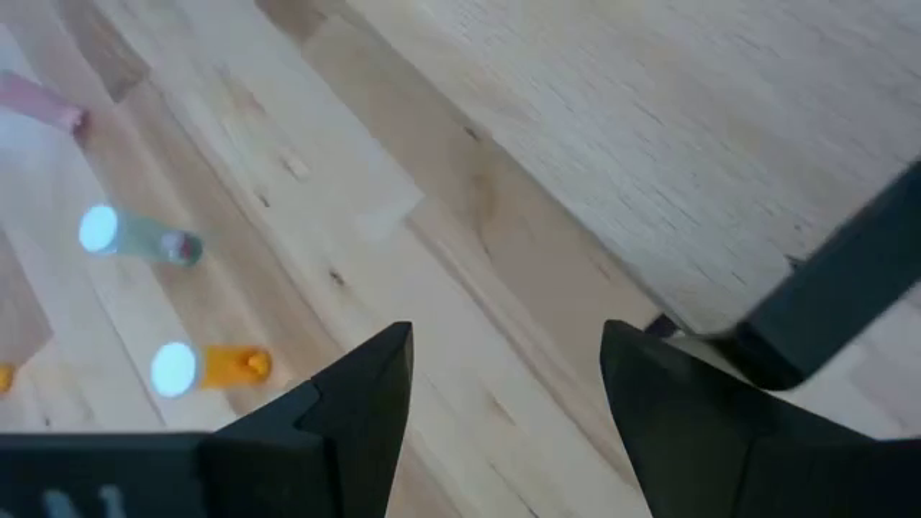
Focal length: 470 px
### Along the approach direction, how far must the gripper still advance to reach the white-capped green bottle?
Around 5.7 inches

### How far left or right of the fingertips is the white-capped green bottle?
7.9 inches to the left

